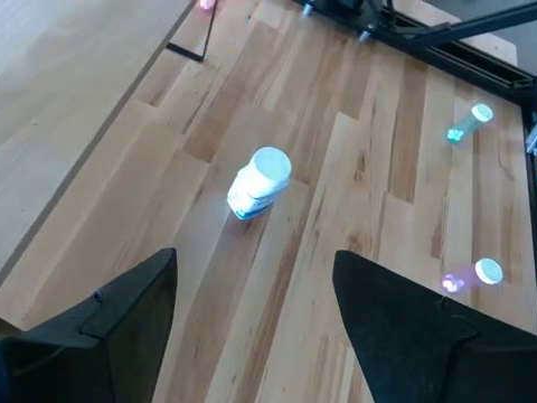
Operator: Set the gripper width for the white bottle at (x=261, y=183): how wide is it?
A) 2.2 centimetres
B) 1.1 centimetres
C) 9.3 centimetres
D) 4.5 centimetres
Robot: D)
